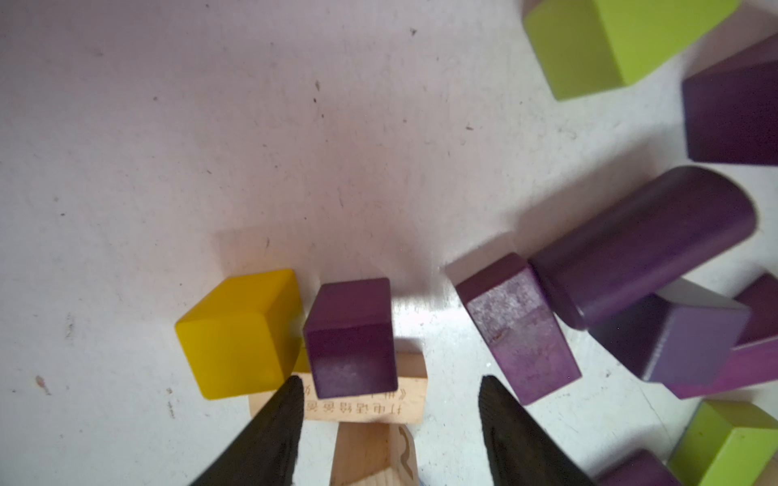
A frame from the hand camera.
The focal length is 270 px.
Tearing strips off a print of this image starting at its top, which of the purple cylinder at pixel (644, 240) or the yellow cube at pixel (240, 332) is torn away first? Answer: the purple cylinder
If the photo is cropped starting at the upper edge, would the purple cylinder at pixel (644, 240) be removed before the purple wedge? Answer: yes
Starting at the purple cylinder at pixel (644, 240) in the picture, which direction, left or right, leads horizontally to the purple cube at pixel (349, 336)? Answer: left
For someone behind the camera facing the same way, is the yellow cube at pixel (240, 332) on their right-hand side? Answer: no
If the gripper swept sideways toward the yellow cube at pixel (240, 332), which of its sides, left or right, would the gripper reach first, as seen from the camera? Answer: right
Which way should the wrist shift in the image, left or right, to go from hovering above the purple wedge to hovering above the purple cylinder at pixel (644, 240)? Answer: right
